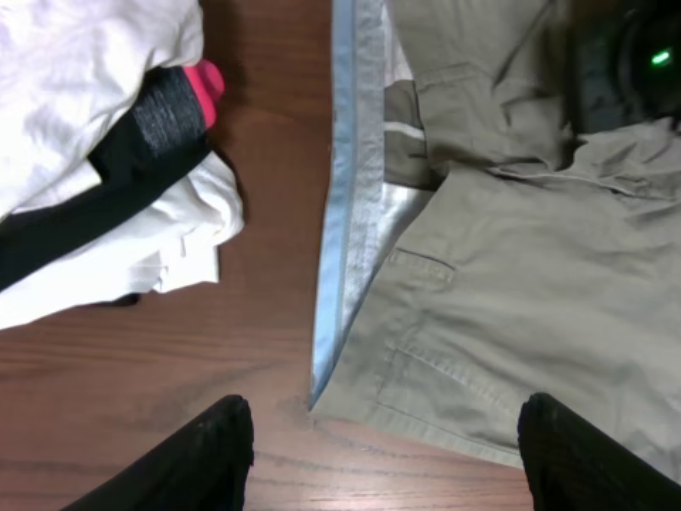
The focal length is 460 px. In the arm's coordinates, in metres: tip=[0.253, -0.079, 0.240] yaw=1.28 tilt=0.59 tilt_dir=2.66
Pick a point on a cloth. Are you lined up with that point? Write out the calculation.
Cloth: at (616, 283)
Going straight down, the gripper lands at: (343, 342)
Gap right in the picture ~ 0.214 m
Gap up in the picture ~ 0.047 m
Picture right, in the arm's axes = (cos(yaw), sin(yaw)) = (cos(1.28), sin(1.28)) = (0.287, 0.958)
Picture up, in the arm's axes = (-sin(yaw), cos(yaw)) = (-0.958, 0.287)
Move = gap right * picture right + gap up * picture up = 0.214 * (0.287, 0.958) + 0.047 * (-0.958, 0.287) = (0.016, 0.219) m
Goal = tip + move = (0.253, -0.079) + (0.016, 0.219) = (0.269, 0.140) m
Length of the move = sqrt(0.016**2 + 0.219**2) = 0.220 m
Lined up (within 0.02 m)? 0.220 >= 0.02, so no
